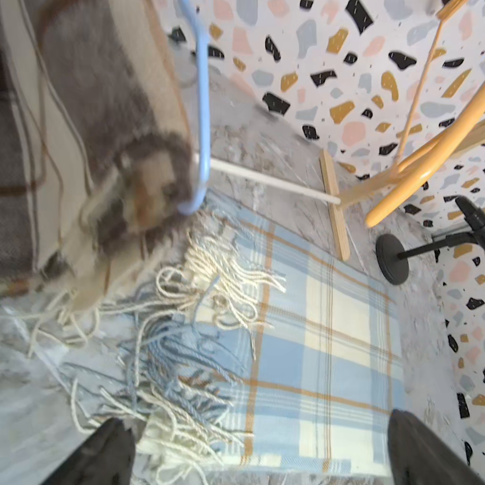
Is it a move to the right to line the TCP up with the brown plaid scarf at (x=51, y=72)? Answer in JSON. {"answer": false}
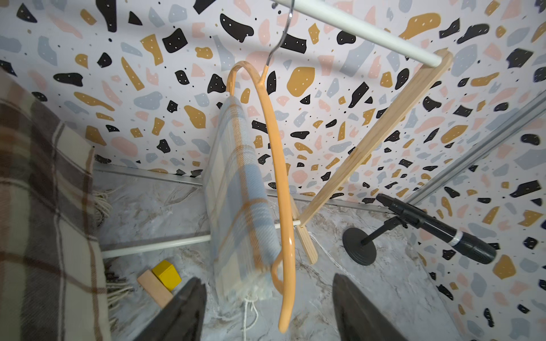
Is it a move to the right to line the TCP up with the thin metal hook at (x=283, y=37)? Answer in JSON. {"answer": true}
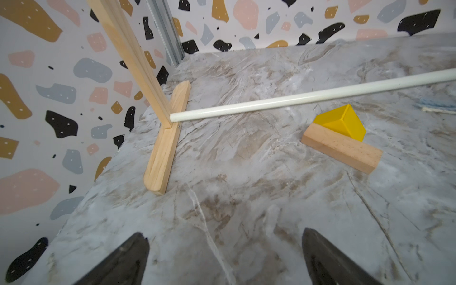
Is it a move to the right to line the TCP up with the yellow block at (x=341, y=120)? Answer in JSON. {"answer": true}
